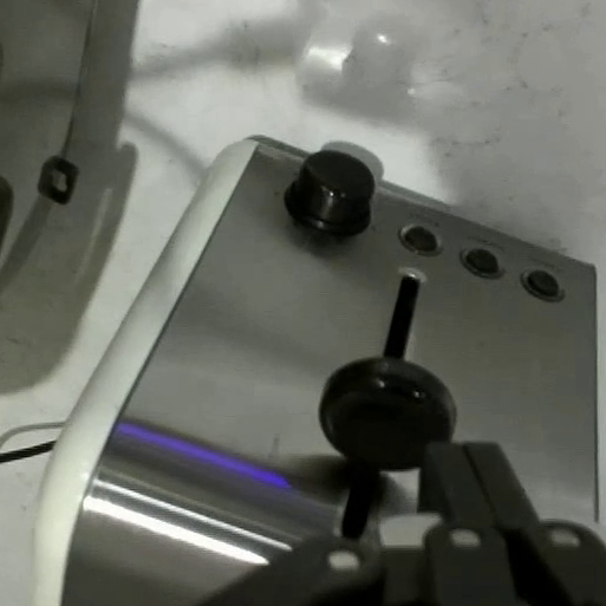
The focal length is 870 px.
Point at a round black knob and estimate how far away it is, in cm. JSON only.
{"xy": [331, 194], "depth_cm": 27.5}
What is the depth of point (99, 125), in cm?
34.7
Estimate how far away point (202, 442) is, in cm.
22.2
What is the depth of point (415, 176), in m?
0.331
